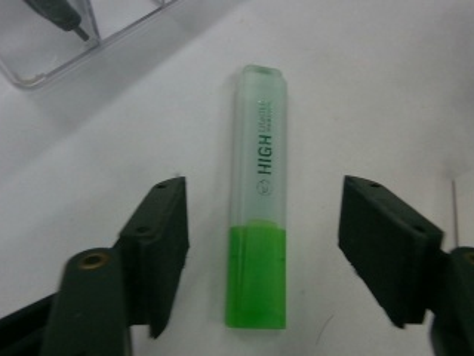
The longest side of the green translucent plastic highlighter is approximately 12.2 centimetres.
